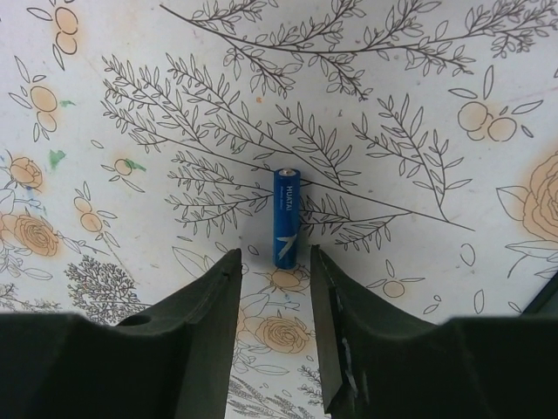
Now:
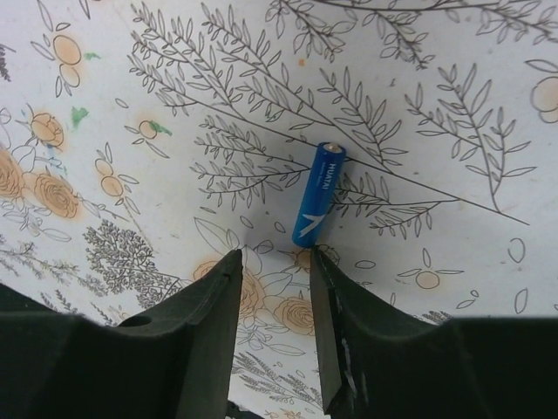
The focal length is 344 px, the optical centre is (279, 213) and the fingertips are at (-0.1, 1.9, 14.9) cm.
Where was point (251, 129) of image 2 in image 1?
[219, 161]
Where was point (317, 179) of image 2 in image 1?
[280, 202]
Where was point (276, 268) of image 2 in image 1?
[253, 289]
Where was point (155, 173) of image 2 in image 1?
[132, 207]
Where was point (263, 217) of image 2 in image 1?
[237, 242]
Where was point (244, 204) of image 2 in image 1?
[218, 231]
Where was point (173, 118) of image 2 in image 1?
[146, 155]
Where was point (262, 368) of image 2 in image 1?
[249, 391]
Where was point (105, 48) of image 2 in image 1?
[79, 95]
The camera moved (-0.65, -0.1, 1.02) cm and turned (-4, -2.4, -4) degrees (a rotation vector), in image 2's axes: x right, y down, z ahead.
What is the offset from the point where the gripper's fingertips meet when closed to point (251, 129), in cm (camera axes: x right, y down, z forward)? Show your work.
Same point in image 1: (219, 161)
Lens distortion: small, but the point shifts too little to triangulate reliably
Depth ≈ 13.0 cm
Right of the camera = (x - centre x) · depth / focal length = (251 - 279) · 13.0 / 344 = -1.1 cm
Down from the camera = (y - centre y) · depth / focal length = (129 - 213) · 13.0 / 344 = -3.2 cm
From the fingertips = (right, down, depth) - fingertips = (-1.1, -3.2, 13.0) - (-0.1, 1.9, 14.9) = (-1.0, -5.1, -1.9) cm
If I closed now, would that point be between the fingertips? no
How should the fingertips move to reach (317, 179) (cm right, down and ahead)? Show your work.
Same point in image 1: (280, 202)
Lens distortion: small
Without the rotation = (280, 202) rotated by (4, 2.4, 4) degrees = (296, 178)
Disparity in x = 296 - 317 = -21 px
Pixels from centre = 296 - 279 = 17 px
Depth = (focal length · move right - pixels from centre · move ahead) / disparity = (344 · (-0.65) - 17 · 1.02) / (-21) = (-223.6 - 17.34) / (-21) = -240.94 / (-21) = 11.5 cm
Right of the camera = (x - centre x) · depth / focal length = (317 - 279) · 11.5 / 344 = 1.3 cm
Down from the camera = (y - centre y) · depth / focal length = (179 - 213) · 11.5 / 344 = -1.1 cm
From the fingertips = (right, down, depth) - fingertips = (1.3, -1.1, 11.5) - (-0.1, 1.9, 14.9) = (1.4, -3.0, -3.4) cm
If I closed now, would that point be between the fingertips? no
